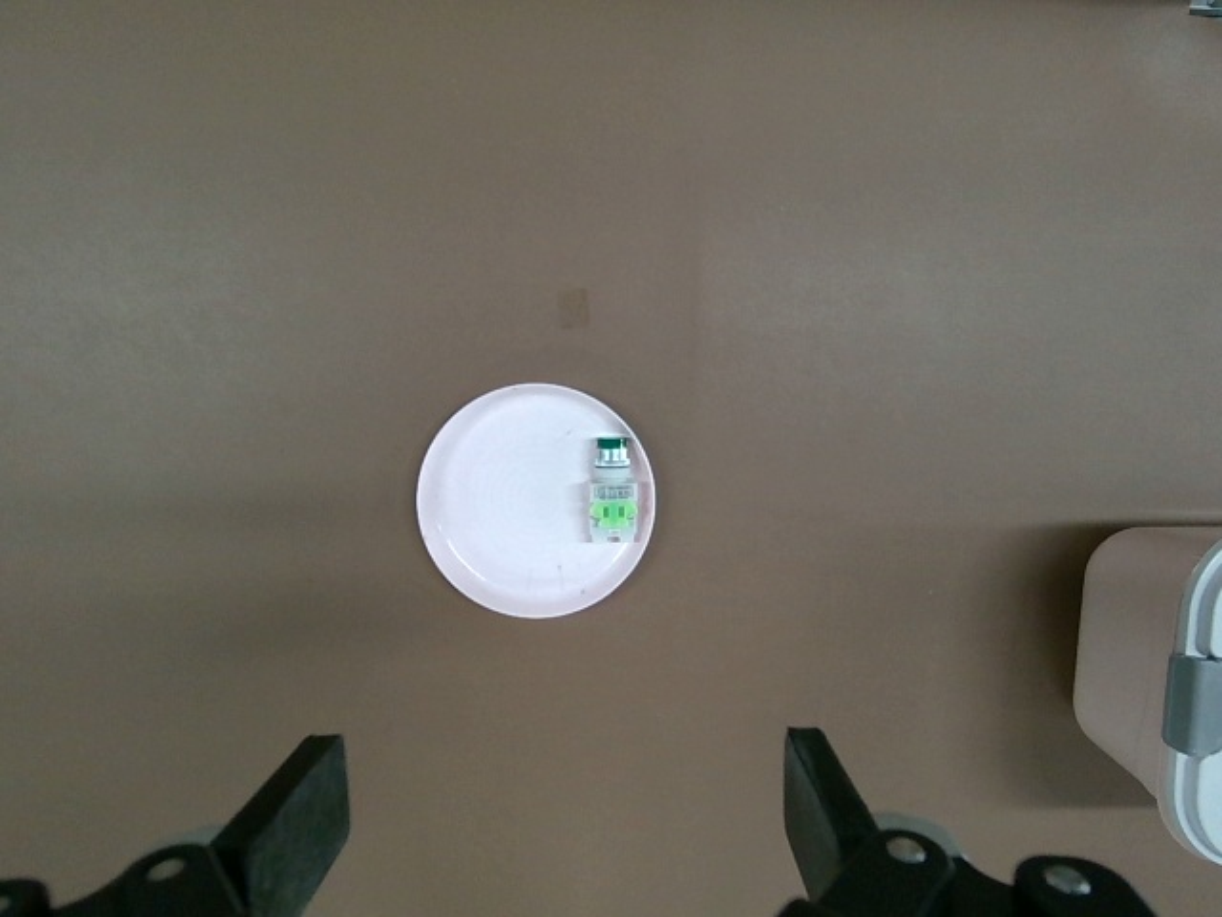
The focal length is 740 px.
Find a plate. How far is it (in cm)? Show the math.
Location: (503, 509)
Opposite edges: (417, 501), (655, 501)
Apparent span = 655 - 417 = 238 px
True span: about 18.6 cm
Distance from the camera = focal length * true span / apparent span = 740 * 18.6 / 238 = 57.8 cm
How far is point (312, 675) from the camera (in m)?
0.59
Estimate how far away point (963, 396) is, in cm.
60.4
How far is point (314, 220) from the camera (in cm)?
55.6
